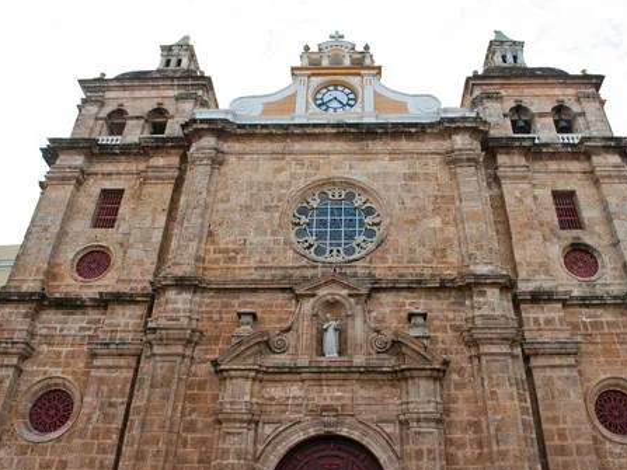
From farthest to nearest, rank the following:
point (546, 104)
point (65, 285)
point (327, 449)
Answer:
point (546, 104) > point (65, 285) > point (327, 449)

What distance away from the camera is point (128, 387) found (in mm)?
12498

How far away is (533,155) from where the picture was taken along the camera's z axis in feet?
51.1

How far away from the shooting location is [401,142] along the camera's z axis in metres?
15.4

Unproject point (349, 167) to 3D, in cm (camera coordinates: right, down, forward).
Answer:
(99, -182, 1520)

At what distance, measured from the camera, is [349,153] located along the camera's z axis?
15.4 m

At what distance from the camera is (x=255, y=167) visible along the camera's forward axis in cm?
1539

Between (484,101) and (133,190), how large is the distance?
10.7 m

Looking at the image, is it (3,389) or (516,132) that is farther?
(516,132)

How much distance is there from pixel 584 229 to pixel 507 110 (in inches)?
187

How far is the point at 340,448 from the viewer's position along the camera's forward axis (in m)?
11.3

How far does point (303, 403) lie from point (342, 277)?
9.62 ft

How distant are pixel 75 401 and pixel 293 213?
659 centimetres

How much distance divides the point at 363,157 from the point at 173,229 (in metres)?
5.42

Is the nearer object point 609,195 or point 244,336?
point 244,336

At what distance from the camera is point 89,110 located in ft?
59.5

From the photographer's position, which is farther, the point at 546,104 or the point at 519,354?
the point at 546,104

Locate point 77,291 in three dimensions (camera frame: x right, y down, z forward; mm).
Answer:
(-5793, 1380, 14301)

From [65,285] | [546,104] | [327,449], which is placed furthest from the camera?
[546,104]

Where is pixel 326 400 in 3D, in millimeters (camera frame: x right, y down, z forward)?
(267, 3389, 11579)

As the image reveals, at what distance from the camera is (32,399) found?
42.6 feet

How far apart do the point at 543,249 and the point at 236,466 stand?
28.3ft

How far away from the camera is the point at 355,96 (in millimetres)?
17217
